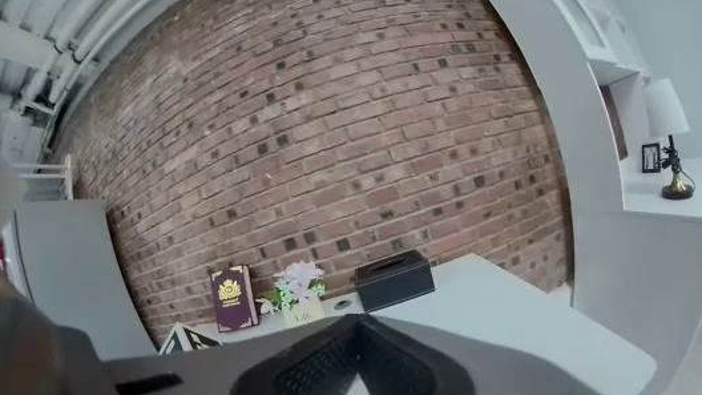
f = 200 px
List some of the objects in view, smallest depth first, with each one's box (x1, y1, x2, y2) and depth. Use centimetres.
black tissue box: [355, 250, 435, 313], 50.1 cm
flower pot: [282, 297, 324, 327], 52.4 cm
purple book: [210, 265, 259, 332], 59.8 cm

